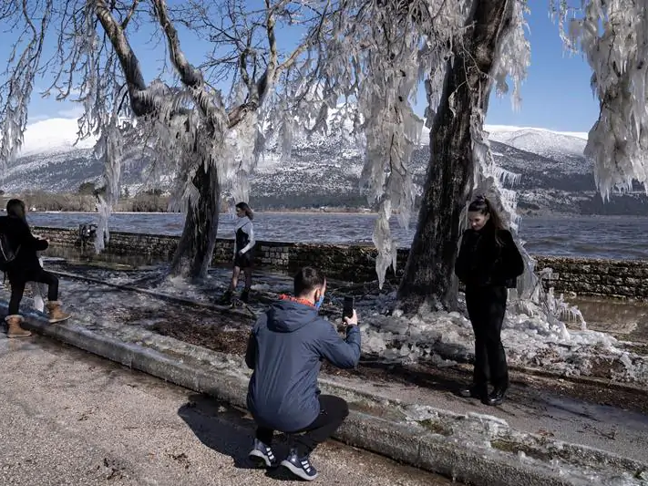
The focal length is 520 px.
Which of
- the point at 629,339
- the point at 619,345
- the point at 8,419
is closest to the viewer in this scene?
the point at 8,419

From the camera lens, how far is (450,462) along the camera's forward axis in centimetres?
302

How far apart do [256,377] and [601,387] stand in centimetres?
356

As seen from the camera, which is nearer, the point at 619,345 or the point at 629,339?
the point at 619,345

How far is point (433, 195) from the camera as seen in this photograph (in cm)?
733

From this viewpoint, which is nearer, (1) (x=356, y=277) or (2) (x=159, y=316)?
(2) (x=159, y=316)

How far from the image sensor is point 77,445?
3341 millimetres

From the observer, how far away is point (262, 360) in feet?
9.92

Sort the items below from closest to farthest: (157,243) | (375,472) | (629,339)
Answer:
(375,472) → (629,339) → (157,243)

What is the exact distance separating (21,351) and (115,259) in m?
14.9

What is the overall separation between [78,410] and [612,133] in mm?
6101

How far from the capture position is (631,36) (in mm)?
5732

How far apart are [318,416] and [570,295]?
10032 mm

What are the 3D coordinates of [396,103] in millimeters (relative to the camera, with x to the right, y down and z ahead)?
(952, -1819, 6736)

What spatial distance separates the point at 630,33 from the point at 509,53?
6.38ft

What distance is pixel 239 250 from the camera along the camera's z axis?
9267 mm

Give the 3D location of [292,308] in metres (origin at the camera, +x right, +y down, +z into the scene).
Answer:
(-0.18, 0.38, 2.98)

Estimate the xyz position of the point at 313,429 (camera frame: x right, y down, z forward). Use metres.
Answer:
(-0.06, 1.10, 3.07)

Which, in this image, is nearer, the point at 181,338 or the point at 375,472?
the point at 375,472

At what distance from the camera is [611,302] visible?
11.0 metres

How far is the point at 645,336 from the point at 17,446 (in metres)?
8.49

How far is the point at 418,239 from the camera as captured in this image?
7.46 metres

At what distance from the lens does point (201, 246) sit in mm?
11322
